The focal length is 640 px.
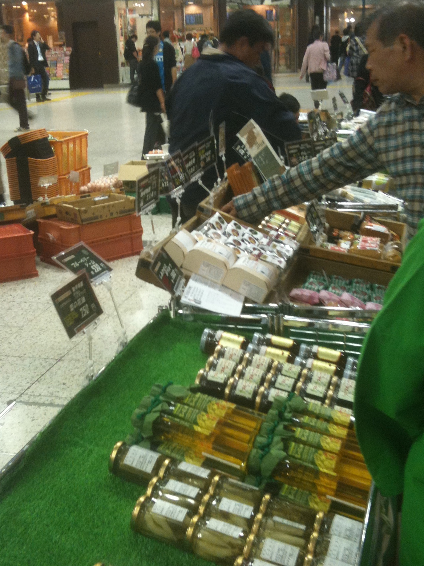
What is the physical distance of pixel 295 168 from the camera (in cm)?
251

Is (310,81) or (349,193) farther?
(310,81)

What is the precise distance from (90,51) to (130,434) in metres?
22.6

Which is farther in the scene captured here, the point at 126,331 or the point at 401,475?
the point at 126,331

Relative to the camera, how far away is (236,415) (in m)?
1.94

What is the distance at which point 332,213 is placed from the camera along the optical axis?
3.77 metres

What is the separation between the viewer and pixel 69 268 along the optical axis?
231cm

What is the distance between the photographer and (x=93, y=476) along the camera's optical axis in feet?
6.40

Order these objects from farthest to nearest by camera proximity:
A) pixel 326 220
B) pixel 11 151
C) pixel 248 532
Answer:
pixel 11 151 → pixel 326 220 → pixel 248 532

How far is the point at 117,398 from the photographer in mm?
2348

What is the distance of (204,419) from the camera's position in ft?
6.23

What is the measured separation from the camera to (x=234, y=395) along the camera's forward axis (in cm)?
213

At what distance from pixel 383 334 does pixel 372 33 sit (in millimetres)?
1474

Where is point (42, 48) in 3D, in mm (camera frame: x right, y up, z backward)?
(-4721, 6512, -17973)

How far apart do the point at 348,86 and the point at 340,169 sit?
19.2 metres

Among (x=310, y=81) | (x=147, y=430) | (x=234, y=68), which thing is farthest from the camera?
(x=310, y=81)

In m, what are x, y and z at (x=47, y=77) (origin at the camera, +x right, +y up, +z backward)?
(-4.73, 5.88, -18.45)

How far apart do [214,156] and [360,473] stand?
1779 mm

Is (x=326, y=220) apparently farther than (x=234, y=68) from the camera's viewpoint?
Yes

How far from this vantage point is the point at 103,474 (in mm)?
1958

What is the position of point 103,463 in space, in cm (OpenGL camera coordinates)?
(-34, -57, -200)

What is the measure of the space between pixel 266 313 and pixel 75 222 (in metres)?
2.94

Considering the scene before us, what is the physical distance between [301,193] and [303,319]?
1.61 ft
